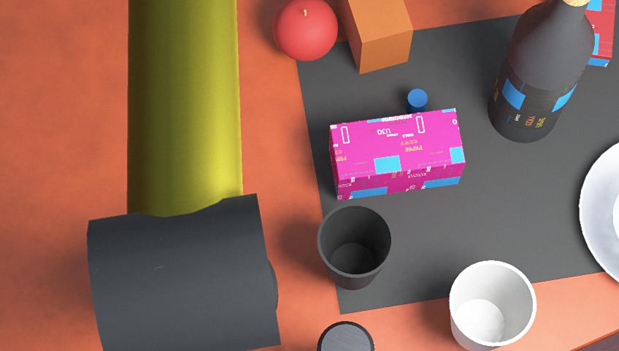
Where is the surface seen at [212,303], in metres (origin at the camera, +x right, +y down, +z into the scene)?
(-0.053, 0.069, 0.673)

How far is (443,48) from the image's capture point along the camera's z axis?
4.480ft

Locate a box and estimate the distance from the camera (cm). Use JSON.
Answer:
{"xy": [395, 153], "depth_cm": 125.2}

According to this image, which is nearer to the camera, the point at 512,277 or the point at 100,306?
the point at 100,306

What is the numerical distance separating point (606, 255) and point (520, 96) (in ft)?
0.64

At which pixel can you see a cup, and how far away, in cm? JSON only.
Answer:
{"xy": [355, 244], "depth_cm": 129.2}

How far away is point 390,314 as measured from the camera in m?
1.27

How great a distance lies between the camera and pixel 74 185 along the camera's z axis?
131.9cm

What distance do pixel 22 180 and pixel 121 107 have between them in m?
0.13

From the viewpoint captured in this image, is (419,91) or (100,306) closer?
(100,306)

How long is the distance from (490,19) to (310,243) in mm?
324

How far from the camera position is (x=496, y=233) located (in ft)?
4.26

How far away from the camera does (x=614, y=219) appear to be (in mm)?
1300

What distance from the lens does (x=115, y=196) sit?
1315mm

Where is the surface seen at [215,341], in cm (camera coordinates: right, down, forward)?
(-5.2, 9.2, 68.5)

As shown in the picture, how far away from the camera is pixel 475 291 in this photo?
1253mm

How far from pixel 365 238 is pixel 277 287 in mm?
104

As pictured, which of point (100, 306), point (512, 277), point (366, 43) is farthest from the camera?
point (366, 43)

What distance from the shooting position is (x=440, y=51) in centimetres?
136.5
